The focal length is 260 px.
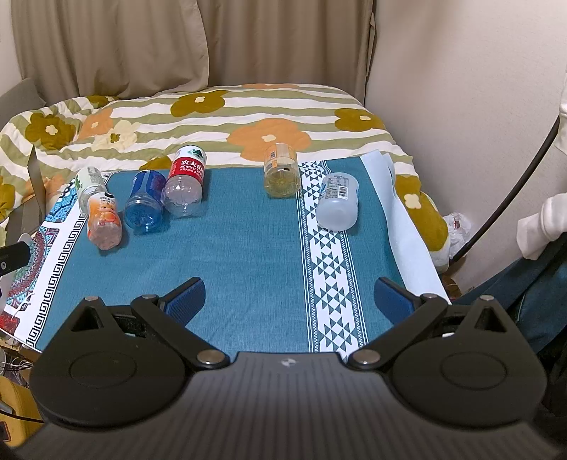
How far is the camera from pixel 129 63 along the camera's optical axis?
1123 millimetres

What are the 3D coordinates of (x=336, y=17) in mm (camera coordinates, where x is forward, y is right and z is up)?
(1127, 271, 1098)

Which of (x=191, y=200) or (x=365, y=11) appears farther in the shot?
(x=365, y=11)

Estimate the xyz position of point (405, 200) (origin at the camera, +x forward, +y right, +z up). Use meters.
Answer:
(0.586, 0.284, 0.041)

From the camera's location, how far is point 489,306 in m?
0.068

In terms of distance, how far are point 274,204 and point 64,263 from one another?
38.0 cm

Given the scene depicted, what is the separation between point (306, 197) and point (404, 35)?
101.8cm

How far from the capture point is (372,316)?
0.975ft

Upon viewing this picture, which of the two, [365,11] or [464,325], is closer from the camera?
[464,325]

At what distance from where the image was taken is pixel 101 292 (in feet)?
0.975

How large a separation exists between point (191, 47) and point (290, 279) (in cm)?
127.6

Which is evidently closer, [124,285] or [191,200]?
[124,285]

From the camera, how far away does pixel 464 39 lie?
0.567m

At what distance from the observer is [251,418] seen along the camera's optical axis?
0.038 metres

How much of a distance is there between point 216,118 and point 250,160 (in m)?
0.325

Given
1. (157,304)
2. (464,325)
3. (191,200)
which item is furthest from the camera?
(191,200)

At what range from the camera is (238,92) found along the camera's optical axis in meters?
1.125

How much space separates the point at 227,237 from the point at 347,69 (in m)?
1.391

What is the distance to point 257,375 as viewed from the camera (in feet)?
0.165

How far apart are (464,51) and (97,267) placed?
110.6cm

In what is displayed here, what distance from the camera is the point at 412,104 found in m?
0.962

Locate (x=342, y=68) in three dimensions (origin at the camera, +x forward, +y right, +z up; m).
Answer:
(1.347, 0.327, 0.868)

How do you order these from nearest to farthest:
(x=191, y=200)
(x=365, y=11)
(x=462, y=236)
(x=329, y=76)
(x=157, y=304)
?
(x=157, y=304) < (x=191, y=200) < (x=462, y=236) < (x=365, y=11) < (x=329, y=76)
